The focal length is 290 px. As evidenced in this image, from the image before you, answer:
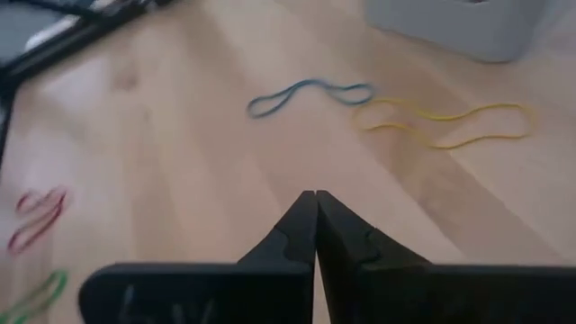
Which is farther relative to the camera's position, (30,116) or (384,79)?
(30,116)

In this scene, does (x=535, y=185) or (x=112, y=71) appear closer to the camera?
(x=535, y=185)

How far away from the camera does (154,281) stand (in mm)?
34

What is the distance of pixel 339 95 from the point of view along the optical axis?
1.001 ft

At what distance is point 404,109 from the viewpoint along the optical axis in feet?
0.893

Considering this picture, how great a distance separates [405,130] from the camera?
0.853 feet

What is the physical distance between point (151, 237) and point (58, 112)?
0.330 metres

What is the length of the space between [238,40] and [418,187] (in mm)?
319

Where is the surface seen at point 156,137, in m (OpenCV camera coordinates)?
(-0.159, -0.029, 0.354)

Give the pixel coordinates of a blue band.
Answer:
[311,82]

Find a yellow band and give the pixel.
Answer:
(445,124)

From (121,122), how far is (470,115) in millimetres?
407

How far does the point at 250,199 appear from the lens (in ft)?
0.879

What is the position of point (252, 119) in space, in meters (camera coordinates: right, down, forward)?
(-0.038, -0.046, 0.323)

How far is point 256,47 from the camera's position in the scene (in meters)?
0.396

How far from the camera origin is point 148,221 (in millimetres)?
288

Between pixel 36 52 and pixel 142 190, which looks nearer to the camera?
pixel 142 190

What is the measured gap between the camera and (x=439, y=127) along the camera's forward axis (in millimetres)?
252

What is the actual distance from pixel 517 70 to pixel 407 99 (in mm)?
97
